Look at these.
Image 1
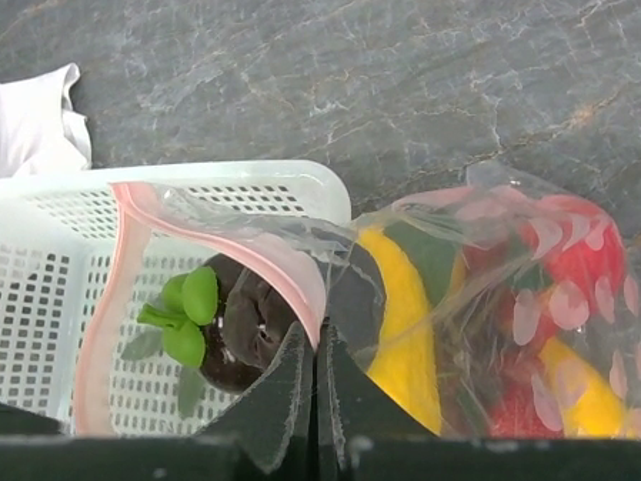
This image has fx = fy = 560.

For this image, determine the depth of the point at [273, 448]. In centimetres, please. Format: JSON {"value_cm": 7.1}
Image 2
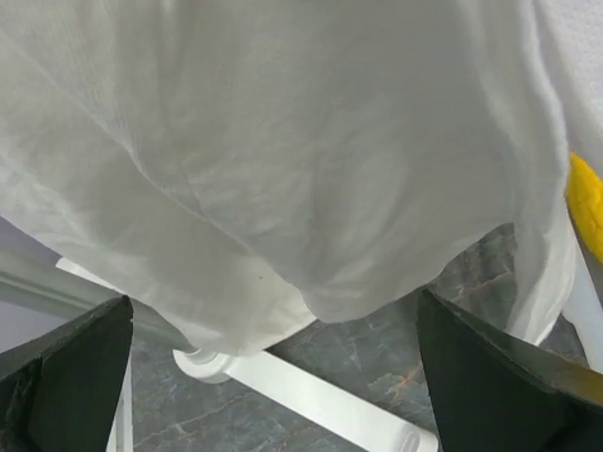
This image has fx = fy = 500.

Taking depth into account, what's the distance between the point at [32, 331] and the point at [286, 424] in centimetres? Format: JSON {"value_cm": 23.9}
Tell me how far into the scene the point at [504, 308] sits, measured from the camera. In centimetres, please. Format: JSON {"value_cm": 35.3}
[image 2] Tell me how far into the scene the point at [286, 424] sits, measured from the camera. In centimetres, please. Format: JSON {"value_cm": 36.8}
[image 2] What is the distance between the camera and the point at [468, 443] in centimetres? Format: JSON {"value_cm": 10.9}
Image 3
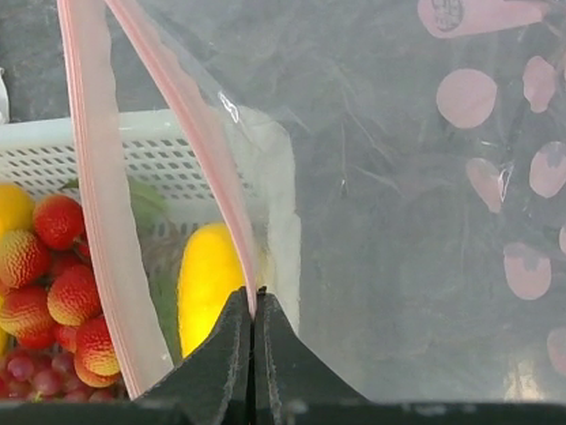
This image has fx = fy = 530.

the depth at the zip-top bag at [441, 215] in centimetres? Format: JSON {"value_cm": 35.0}
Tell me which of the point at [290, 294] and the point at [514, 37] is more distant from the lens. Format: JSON {"value": "point at [514, 37]"}
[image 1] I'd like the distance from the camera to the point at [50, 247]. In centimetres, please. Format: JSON {"value_cm": 51.9}
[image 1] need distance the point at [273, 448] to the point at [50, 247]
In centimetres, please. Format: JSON {"value_cm": 51.2}
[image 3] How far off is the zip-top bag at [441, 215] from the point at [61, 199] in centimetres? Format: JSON {"value_cm": 26.3}
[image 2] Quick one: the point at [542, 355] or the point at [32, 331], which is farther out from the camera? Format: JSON {"value": "point at [32, 331]"}
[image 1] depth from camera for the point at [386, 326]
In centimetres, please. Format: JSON {"value_cm": 22.2}
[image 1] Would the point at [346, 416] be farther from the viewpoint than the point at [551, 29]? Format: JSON {"value": false}
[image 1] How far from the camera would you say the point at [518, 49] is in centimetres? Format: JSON {"value_cm": 43.2}
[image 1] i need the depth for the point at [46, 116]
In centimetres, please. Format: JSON {"value_cm": 58.9}
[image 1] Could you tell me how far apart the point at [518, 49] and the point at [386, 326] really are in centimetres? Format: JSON {"value_cm": 30.5}
